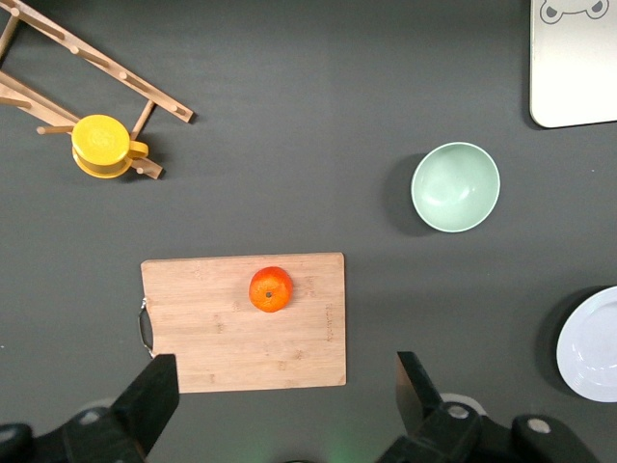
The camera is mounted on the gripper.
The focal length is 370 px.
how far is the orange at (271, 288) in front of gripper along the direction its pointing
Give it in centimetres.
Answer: 39.9 cm.
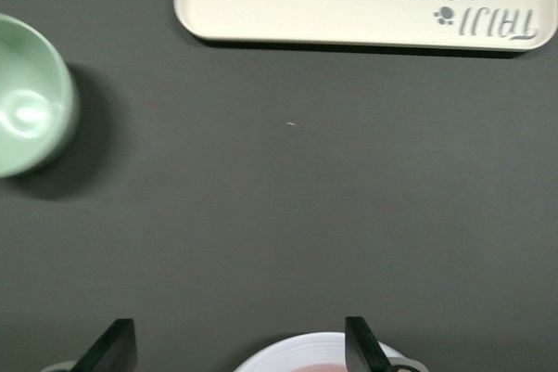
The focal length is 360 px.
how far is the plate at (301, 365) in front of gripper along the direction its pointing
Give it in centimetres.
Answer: 14.9 cm.
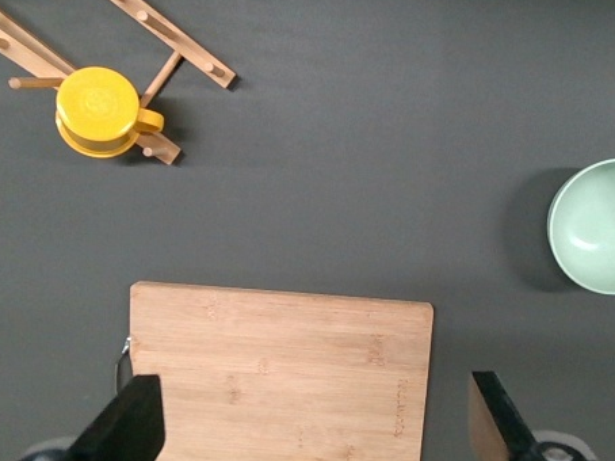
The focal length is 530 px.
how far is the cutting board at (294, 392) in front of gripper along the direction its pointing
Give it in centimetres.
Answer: 40.5 cm.
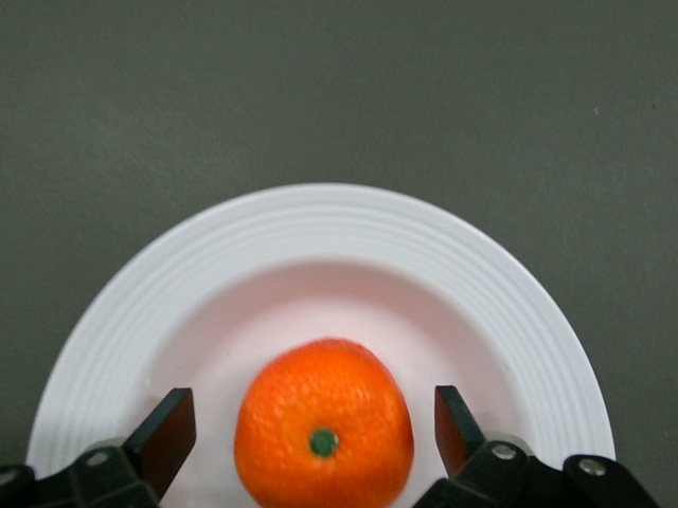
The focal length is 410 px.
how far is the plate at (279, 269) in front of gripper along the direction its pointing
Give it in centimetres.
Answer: 1.4 cm.
